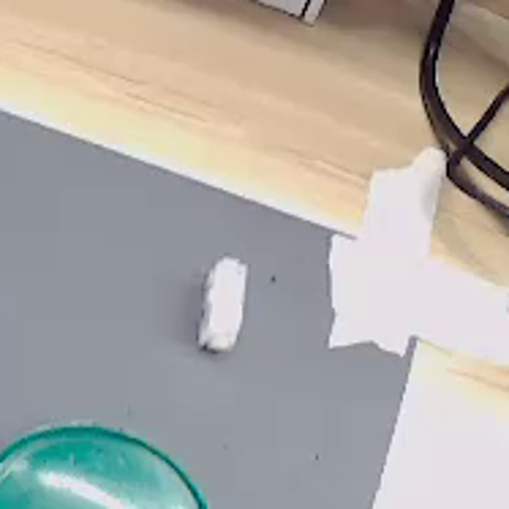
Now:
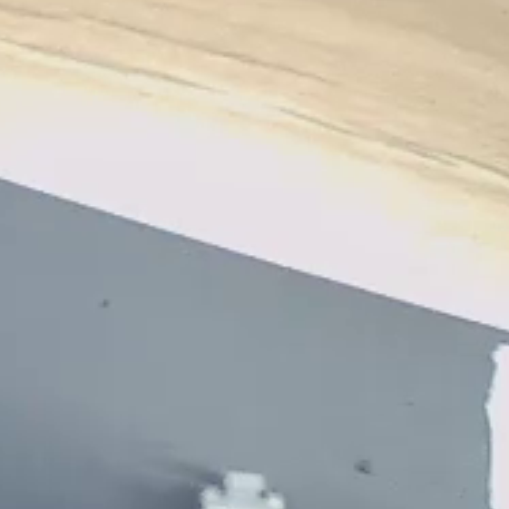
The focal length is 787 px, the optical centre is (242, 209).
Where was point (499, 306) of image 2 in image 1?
[334, 221]
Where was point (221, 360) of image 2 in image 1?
[212, 229]
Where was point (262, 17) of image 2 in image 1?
[232, 92]
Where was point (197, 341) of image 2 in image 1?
[202, 220]
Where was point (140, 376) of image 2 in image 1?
[177, 233]
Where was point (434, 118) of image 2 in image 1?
[306, 141]
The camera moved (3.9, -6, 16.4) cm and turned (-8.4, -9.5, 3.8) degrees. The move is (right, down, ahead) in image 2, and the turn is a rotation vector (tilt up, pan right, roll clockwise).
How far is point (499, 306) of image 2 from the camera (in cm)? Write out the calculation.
Same point in image 1: (334, 221)
Lens distortion: too large to triangulate
Estimated depth: about 12.5 cm
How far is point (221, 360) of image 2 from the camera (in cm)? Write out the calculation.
Same point in image 1: (212, 229)
Lens distortion: small
Without the rotation = (212, 229) rotated by (8.4, 9.5, -3.8) degrees = (341, 110)
Parallax in y = 110 - 360 = -250 px
Pixels from centre = 110 - 209 = -99 px
Depth = (focal length * move down - pixels from centre * move ahead) / parallax = (787 * (-6) - (-99) * 16.4) / (-250) = (-4722 - (-1623.6)) / (-250) = -3098.4 / (-250) = 12.4 cm
